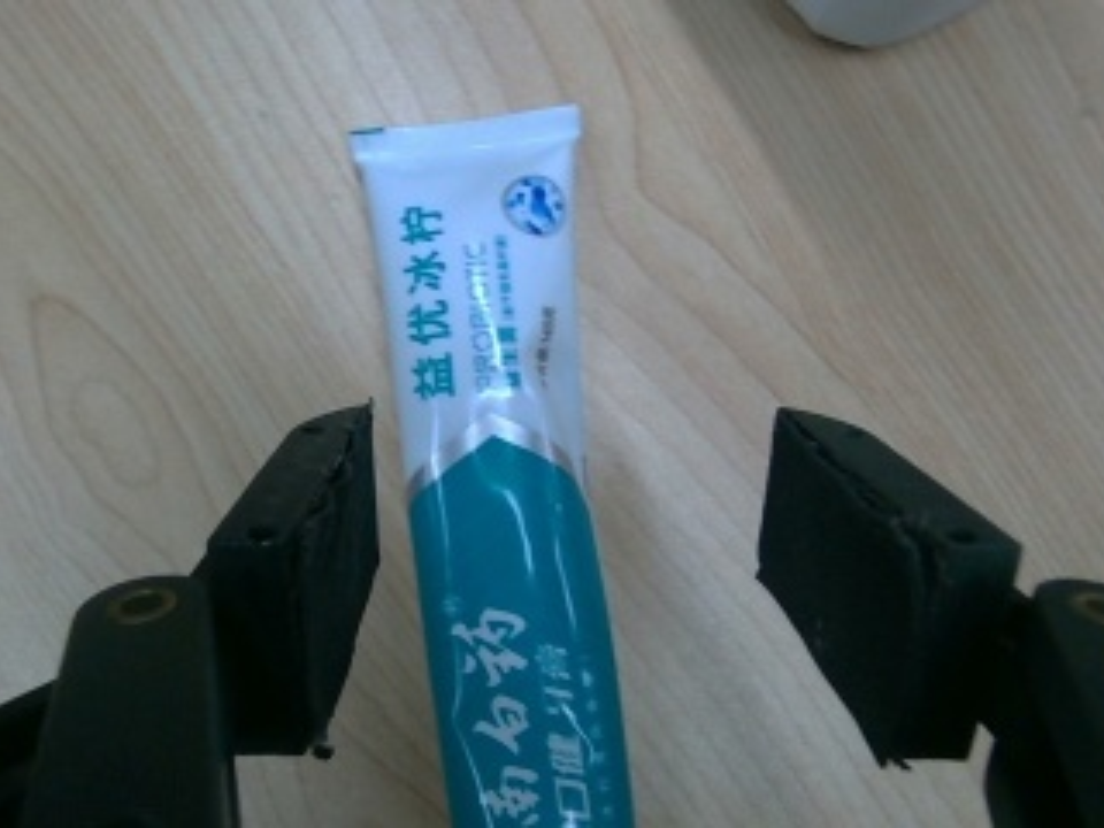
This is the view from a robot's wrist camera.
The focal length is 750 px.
> Going from the toothpaste tube @ column 467, row 181 to the small blue round logo @ column 536, row 201, what are the camera-frame left/right, up/down and forward/back distances? I need it in m.
0.013 m right, 0.004 m down, 0.001 m back
> Quick check: is the small blue round logo too wide for fingers that open to 0.03 m?
no
